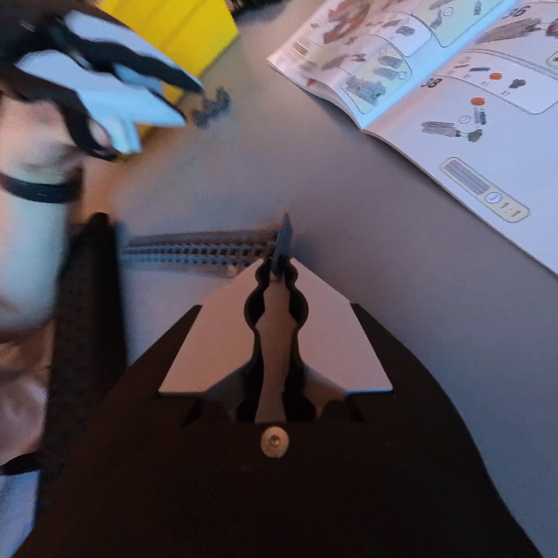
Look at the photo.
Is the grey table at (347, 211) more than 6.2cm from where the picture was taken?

Yep

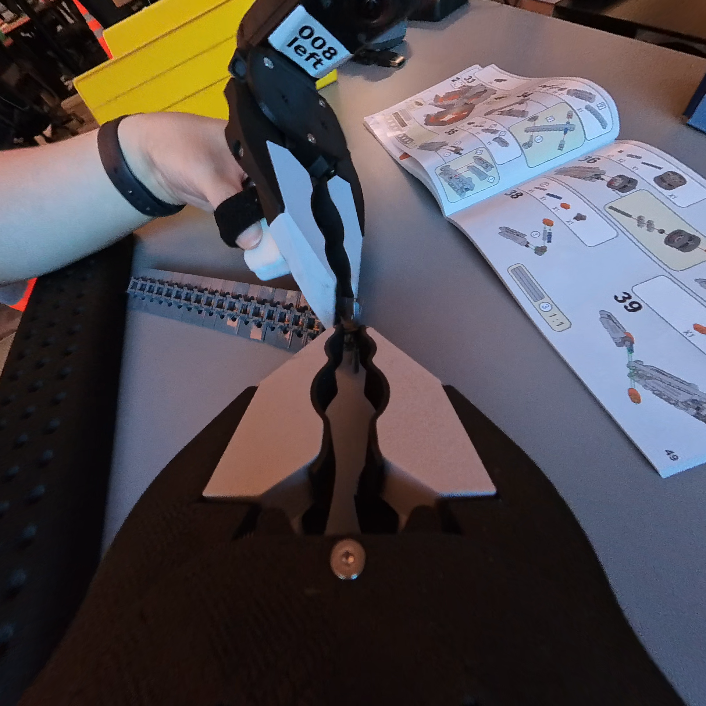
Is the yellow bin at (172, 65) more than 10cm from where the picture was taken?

Yep

